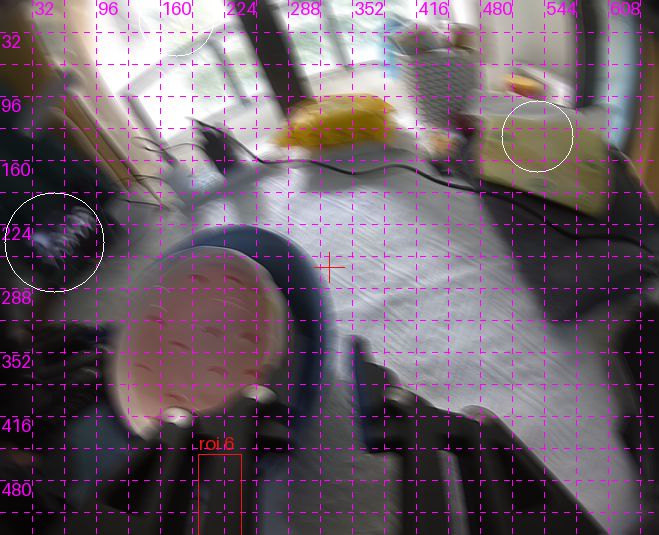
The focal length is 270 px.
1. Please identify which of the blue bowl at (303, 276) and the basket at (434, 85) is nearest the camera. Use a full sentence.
Out of the blue bowl at (303, 276) and the basket at (434, 85), closest to the camera is the blue bowl.
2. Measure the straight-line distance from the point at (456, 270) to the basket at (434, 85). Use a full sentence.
The point at (456, 270) and the basket at (434, 85) sit about 9.0 inches from each other.
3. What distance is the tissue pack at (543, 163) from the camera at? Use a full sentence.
In this image, the depth of the tissue pack at (543, 163) is roughly 5.6 inches.
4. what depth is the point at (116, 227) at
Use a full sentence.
From the viewpoint of this photo, the point at (116, 227) is 17.6 inches away.
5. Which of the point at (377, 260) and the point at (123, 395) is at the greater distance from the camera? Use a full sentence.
Comparing the point at (377, 260) with the point at (123, 395), the object at greater depth is the point at (377, 260).
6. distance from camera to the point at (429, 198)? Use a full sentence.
In camera coordinates, the point at (429, 198) has a depth of 9.6 inches.
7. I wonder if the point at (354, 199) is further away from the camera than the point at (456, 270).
yes
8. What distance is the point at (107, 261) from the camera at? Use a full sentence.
In camera coordinates, the point at (107, 261) has a depth of 15.7 inches.
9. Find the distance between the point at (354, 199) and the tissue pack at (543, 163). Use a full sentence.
As the crow flies, the point at (354, 199) to the tissue pack at (543, 163) is 7.5 inches.
